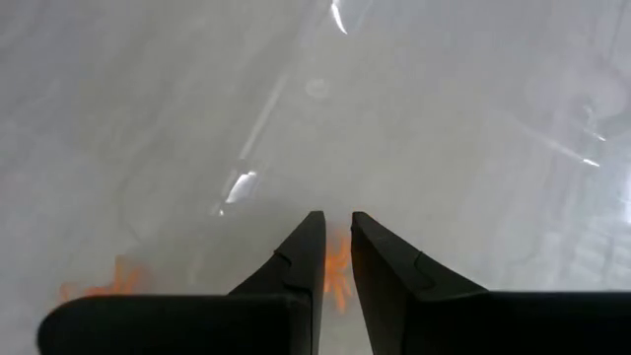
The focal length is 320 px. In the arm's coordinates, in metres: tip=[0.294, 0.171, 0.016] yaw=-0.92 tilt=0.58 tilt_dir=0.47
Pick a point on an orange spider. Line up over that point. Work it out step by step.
Orange spider: at (336, 261)
Spot straight below the gripper: (332, 233)
Error right in the image ≈ 0.002 m
Error up in the image ≈ -0.011 m
Image right, in the arm's axes = (cos(yaw), sin(yaw)) = (cos(-0.92), sin(-0.92)) = (0.606, -0.796)
Image up, in the arm's axes = (-sin(yaw), cos(yaw)) = (0.796, 0.606)
Move = error right × image right + error up × image up = 0.002 × (0.606, -0.796) + (-0.011) × (0.796, 0.606) = (-0.008, -0.008) m
Target = tip + move = (0.294, 0.171) + (-0.008, -0.008) = (0.286, 0.163) m
Distance to move = √((-0.008)² + (-0.008)²) = 0.011 m
Lined up before moving (within 0.02 m)? 0.011 < 0.02, so yes
